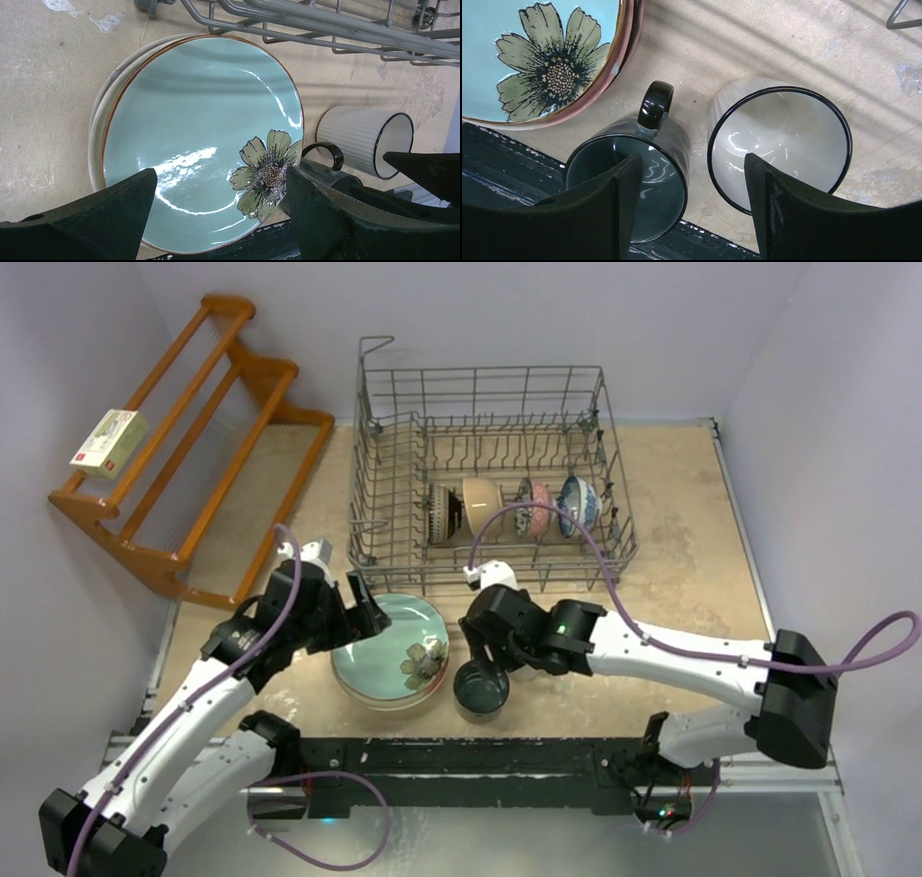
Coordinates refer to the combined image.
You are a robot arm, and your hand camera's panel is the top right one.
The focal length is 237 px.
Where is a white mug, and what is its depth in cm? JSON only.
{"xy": [782, 141], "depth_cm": 24.3}
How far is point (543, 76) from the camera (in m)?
0.18
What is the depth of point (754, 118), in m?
0.24
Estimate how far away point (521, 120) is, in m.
0.18
